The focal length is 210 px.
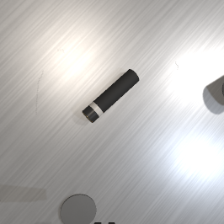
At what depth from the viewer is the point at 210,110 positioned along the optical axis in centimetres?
16.6

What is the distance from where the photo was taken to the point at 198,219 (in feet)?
0.526

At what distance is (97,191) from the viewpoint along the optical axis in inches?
5.67

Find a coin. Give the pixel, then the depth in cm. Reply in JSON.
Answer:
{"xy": [77, 211], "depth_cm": 13.9}

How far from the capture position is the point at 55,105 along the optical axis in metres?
0.141

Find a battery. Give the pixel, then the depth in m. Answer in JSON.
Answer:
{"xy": [110, 95], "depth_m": 0.138}

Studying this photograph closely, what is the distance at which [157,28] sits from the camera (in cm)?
15.8

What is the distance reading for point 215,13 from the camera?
169 millimetres
